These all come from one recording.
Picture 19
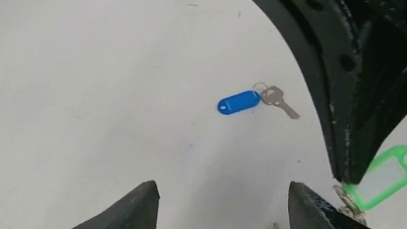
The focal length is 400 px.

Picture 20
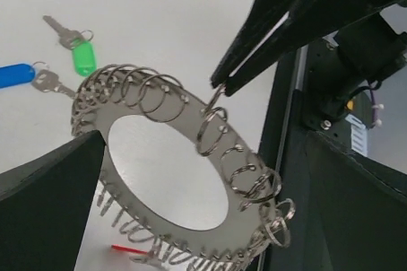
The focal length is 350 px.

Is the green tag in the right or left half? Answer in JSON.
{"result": "left"}

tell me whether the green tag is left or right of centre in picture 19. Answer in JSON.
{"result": "right"}

